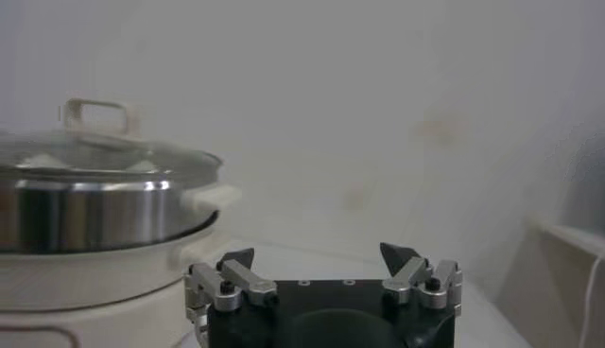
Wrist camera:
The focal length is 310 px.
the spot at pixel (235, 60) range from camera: 70.0 cm
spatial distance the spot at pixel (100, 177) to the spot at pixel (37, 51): 69.5 cm
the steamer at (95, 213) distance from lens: 27.0 cm
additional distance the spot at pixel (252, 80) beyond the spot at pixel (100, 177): 42.8 cm
